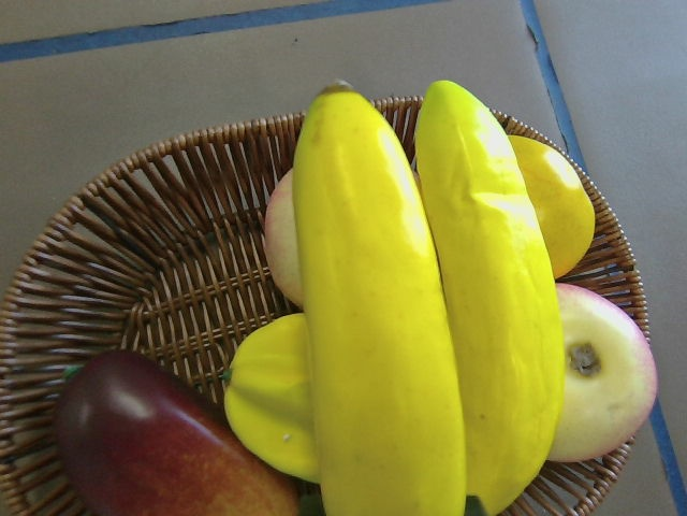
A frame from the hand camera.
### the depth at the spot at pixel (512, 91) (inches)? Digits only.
12.5

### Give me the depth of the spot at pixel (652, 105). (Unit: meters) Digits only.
0.337

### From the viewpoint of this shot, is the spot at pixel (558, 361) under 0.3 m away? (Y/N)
Y

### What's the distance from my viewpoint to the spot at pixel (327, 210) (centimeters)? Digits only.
13.9

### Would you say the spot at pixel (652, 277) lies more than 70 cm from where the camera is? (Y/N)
N

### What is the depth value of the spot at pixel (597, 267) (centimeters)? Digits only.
27.7

